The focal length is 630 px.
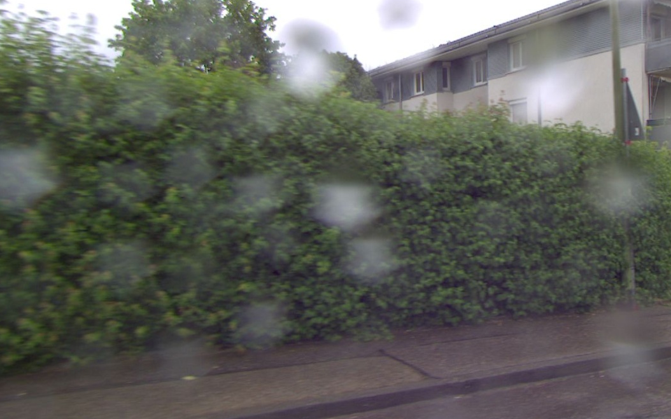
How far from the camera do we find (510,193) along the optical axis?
21.8 feet

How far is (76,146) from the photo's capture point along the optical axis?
17.1ft

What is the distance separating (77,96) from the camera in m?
5.20

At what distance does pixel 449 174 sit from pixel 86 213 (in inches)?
132

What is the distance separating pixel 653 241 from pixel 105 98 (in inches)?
262

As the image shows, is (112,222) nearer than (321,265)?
Yes

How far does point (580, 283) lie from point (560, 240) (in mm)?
677

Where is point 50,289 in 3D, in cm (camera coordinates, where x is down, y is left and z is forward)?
(58, 213, 521)

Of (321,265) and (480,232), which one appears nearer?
(321,265)

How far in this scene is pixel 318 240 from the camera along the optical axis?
590cm

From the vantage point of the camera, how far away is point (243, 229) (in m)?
5.73

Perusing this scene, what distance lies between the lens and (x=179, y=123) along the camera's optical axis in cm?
543

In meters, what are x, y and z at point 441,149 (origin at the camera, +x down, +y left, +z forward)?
(-0.61, -1.11, 6.46)

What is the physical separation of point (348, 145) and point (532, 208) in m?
2.31

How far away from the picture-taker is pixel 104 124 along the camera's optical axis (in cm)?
533

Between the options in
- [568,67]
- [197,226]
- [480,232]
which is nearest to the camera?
[197,226]

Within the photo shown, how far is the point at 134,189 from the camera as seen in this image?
17.9 ft

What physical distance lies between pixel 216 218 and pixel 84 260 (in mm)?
1025

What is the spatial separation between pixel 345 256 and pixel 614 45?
14.5ft

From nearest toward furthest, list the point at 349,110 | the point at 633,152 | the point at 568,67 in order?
the point at 349,110 → the point at 633,152 → the point at 568,67

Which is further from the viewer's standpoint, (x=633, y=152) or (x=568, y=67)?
(x=568, y=67)

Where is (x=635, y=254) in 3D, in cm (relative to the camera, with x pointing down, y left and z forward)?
(57, -387, 764)

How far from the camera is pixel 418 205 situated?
6.29 metres
